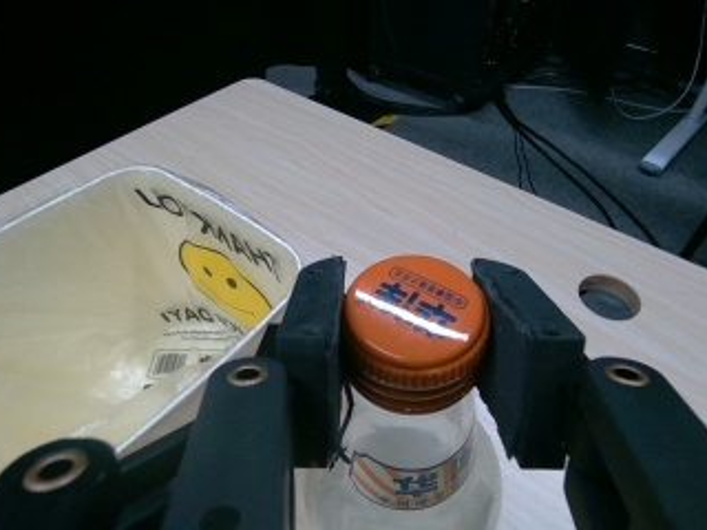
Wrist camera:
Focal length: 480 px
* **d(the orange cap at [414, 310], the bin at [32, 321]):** 11.2 inches
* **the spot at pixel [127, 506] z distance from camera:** 2.4 inches
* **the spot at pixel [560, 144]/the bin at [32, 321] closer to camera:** The bin at [32, 321]
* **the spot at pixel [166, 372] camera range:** 14.0 inches
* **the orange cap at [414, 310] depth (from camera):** 3.4 inches
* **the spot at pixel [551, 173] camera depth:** 60.2 inches
